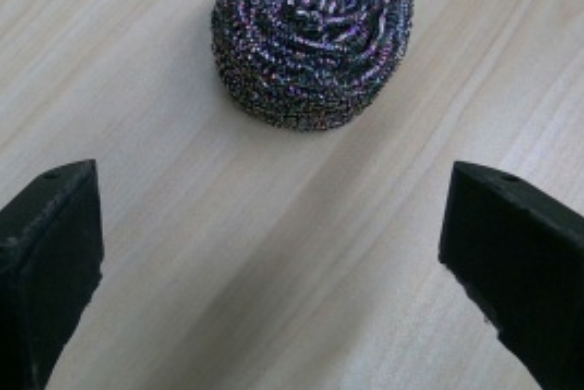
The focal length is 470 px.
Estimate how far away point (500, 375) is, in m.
0.138
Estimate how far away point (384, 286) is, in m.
0.144
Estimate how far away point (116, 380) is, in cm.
13.6
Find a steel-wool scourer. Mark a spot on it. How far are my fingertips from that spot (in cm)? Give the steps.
Where the fingertips would meet: at (271, 190), depth ≈ 11.4 cm
Steel-wool scourer: at (312, 27), depth ≈ 12.2 cm
Forward = object depth − fingertip depth = 12.2 − 11.4 = 0.8 cm
Right of the fingertips ≈ 1.1 cm
Down from the fingertips ≈ -4.2 cm
Distance = √(forward² + right² + down²) = √(0.8² + 1.1² + (-4.2)²) = 4.4 cm
